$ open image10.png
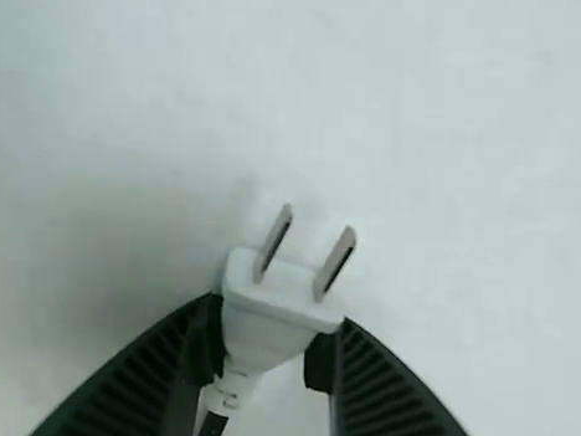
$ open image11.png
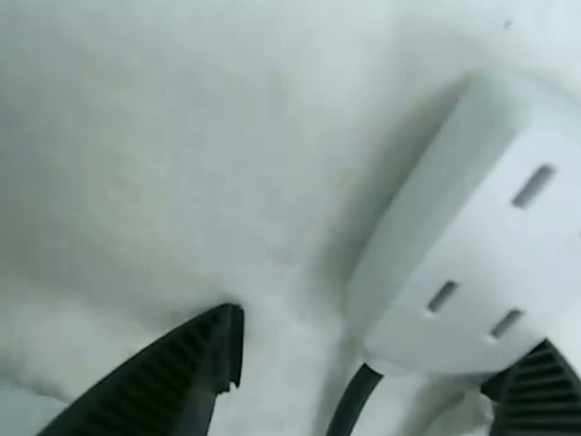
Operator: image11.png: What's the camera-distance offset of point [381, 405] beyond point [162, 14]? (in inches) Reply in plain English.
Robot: Approximately 1.8 inches.
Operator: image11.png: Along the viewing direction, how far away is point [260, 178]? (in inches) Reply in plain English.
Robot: Point [260, 178] sits about 4.5 inches away.
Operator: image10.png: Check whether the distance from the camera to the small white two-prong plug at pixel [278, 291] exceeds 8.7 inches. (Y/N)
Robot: N
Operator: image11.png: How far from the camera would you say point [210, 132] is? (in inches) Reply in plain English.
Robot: The camera is 4.3 inches from point [210, 132].
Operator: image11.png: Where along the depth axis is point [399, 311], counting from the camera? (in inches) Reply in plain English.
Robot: Roughly 4.2 inches from the viewpoint.
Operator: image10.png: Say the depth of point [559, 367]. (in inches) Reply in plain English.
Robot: Approximately 5.5 inches.
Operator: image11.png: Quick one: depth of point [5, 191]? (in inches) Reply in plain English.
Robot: 4.6 inches, roughly.
